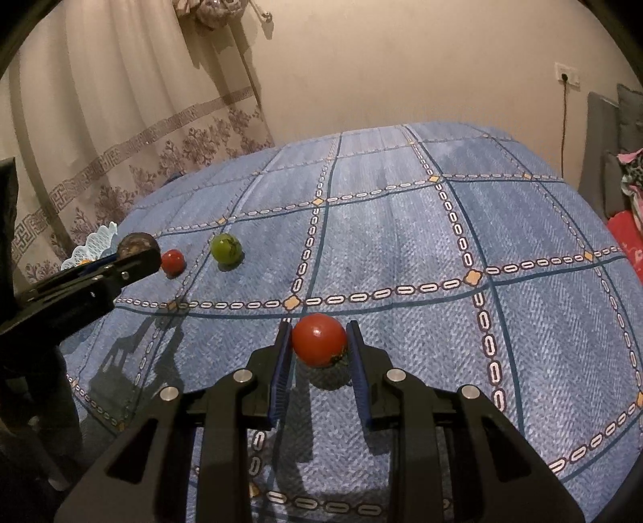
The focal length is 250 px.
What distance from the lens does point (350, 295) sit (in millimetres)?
165

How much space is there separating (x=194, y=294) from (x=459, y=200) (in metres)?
0.258

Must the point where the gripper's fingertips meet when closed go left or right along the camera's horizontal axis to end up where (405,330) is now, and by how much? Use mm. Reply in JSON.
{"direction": "right", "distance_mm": 49}

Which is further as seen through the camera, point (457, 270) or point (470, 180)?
point (470, 180)

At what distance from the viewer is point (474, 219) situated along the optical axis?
0.174 meters

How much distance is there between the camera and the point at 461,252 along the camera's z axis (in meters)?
0.157

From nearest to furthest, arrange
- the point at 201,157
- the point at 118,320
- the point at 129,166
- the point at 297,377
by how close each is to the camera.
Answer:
the point at 297,377
the point at 118,320
the point at 129,166
the point at 201,157

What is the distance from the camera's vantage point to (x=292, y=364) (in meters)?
0.137

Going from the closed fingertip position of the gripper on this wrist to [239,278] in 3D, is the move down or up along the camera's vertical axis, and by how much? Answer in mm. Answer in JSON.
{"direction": "up", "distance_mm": 25}

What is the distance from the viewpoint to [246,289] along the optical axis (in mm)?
196

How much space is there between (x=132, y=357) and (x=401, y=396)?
0.229 m

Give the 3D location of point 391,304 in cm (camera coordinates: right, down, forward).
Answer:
(4.5, 2.4, 14.9)

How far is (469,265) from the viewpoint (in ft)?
0.485

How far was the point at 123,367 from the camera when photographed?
161mm

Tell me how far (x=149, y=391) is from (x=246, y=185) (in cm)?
30.2

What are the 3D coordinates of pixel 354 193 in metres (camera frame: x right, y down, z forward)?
(0.037, -0.077, 0.254)

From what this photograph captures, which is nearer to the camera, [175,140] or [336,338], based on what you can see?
[336,338]

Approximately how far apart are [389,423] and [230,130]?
115.1cm

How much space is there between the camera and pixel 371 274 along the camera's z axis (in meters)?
0.172

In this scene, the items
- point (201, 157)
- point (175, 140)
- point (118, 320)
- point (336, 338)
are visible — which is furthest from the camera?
point (201, 157)

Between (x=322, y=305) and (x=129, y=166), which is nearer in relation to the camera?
(x=322, y=305)

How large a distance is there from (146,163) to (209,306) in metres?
0.639

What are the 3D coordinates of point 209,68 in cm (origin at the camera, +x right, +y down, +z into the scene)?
(-46.6, -83.1, 72.0)

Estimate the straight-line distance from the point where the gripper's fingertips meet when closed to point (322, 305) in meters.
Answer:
0.038

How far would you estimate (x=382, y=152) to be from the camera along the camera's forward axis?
12.43 inches

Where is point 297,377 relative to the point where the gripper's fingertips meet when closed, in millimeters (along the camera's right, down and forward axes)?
(-14, 28, 4)

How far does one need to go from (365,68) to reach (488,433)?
3.665 ft
